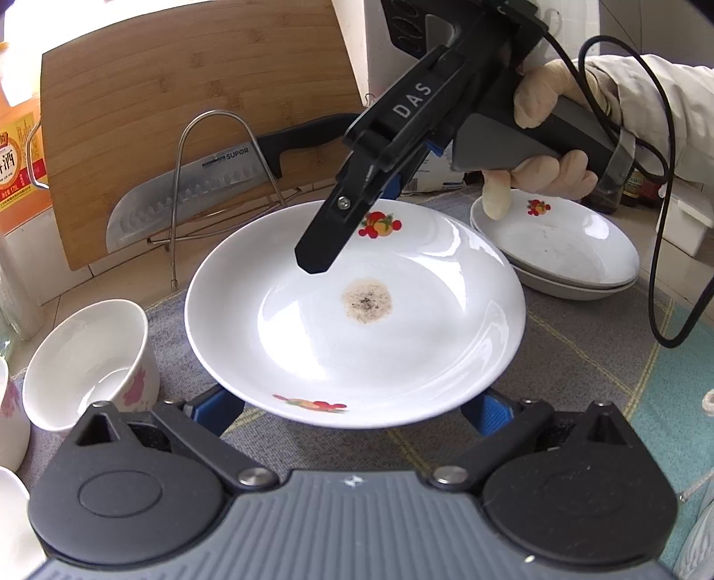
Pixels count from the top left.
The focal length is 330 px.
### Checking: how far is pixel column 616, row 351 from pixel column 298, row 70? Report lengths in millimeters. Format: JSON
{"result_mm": 405}

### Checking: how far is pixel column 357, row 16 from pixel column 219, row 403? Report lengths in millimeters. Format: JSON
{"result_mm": 512}

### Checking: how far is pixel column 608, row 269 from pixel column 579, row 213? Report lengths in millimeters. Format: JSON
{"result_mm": 79}

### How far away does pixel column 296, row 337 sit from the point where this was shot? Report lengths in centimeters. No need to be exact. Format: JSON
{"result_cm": 16}

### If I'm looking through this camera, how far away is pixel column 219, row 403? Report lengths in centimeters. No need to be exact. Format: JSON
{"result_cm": 11}

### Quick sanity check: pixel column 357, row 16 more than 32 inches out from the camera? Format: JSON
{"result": false}

